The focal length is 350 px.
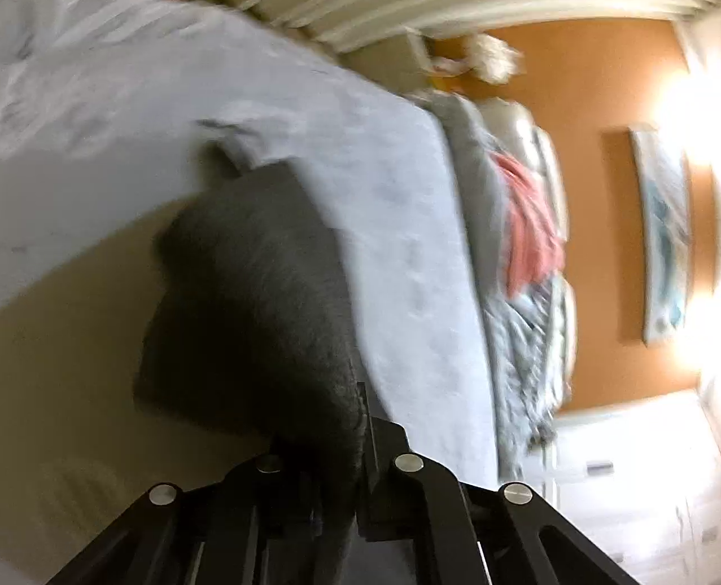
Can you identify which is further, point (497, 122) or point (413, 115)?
point (497, 122)

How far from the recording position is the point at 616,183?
158.1 cm

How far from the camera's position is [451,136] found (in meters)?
1.045

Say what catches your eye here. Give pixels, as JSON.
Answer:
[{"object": "pants", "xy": [262, 291]}]

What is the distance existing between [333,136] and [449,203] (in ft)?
1.971

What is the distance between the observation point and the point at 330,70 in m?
0.384

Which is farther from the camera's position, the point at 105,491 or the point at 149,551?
the point at 105,491

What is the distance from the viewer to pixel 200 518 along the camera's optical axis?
5.9 centimetres

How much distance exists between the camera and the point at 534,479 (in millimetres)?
1934

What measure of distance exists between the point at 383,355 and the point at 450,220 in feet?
1.884

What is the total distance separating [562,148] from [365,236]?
1883mm

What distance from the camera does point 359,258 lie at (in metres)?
0.324

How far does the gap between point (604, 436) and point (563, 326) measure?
108.5 cm

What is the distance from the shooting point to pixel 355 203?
1.094 ft

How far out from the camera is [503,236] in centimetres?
106.2

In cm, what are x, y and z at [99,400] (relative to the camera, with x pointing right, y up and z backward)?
(-9.8, -4.0, -10.0)

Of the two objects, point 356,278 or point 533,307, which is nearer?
point 356,278

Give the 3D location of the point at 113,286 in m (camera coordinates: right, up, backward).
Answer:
(-0.098, 0.004, -0.115)
